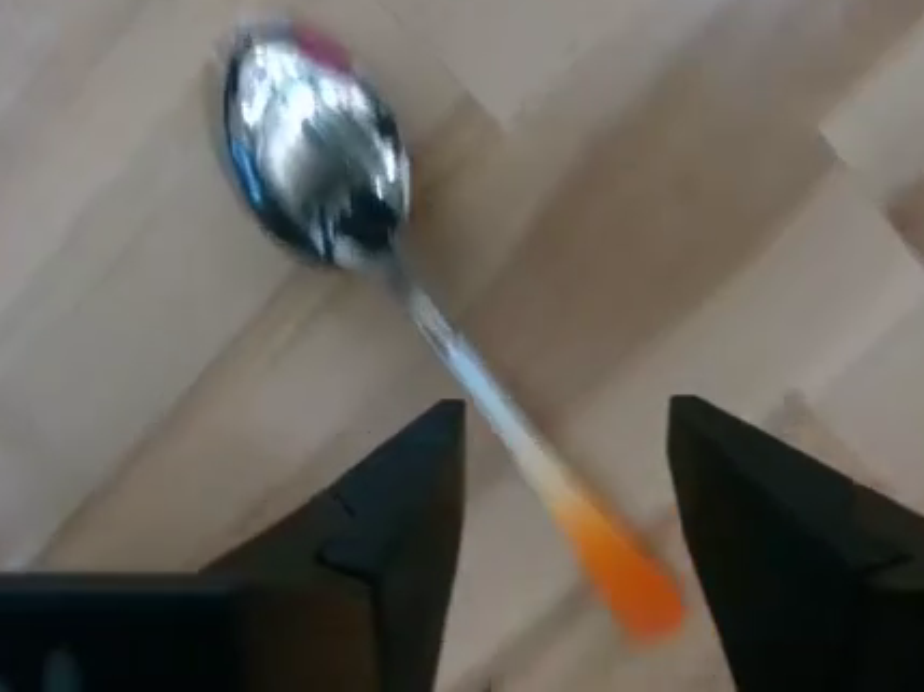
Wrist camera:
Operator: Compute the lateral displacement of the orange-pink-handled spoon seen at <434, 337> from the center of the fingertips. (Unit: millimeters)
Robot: left: 27
